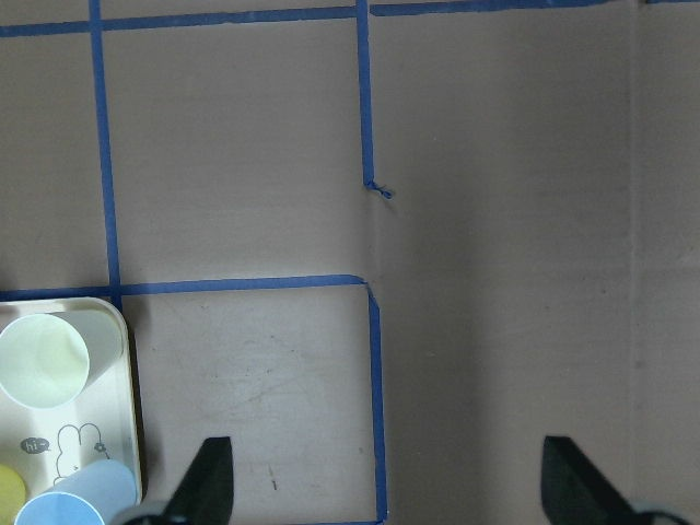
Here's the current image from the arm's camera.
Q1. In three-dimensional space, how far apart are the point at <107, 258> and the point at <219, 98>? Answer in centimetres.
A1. 18.0 centimetres

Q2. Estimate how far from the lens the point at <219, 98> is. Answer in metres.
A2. 0.458 metres

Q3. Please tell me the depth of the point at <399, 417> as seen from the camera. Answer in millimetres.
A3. 479 millimetres

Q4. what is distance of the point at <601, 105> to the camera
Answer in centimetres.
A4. 45.6 centimetres

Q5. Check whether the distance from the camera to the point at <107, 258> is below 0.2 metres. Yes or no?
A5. No

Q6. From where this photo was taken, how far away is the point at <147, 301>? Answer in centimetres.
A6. 47.5 centimetres

